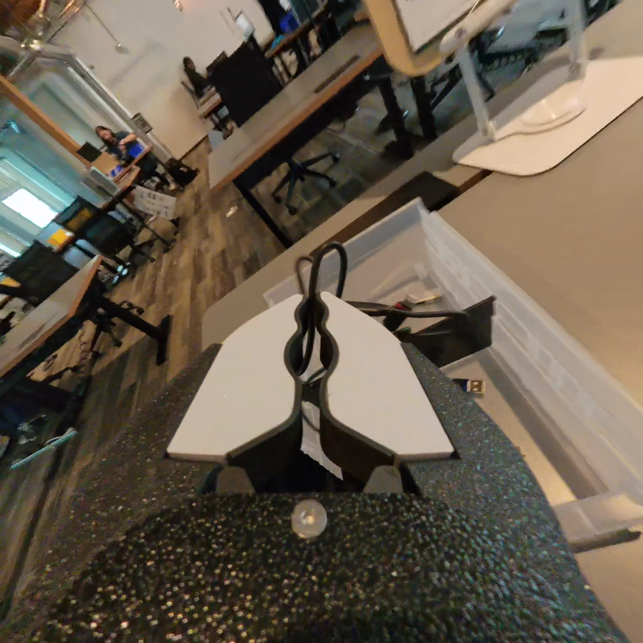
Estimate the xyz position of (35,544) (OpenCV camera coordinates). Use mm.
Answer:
(-1793, 1393, 1752)

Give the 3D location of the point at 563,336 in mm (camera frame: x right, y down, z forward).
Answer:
(145, 9, 180)

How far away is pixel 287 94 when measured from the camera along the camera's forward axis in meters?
1.704

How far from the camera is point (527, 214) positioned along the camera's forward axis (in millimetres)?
362

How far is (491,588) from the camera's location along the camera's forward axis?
0.042 m

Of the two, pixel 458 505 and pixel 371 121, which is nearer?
pixel 458 505

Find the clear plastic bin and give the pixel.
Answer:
(528, 336)

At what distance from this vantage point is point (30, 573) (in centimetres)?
163.5

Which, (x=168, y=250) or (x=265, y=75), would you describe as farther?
(x=168, y=250)

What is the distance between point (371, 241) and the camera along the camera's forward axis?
0.343 meters

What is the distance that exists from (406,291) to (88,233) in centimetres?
423.7

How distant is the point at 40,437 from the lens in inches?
98.09

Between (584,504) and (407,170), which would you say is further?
(407,170)

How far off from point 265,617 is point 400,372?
60 mm

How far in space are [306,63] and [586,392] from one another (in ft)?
13.506

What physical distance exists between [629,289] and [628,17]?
528 mm

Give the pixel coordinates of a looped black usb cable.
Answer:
(324, 276)

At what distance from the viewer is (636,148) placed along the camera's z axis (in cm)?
33.9

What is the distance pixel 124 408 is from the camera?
2.102 meters
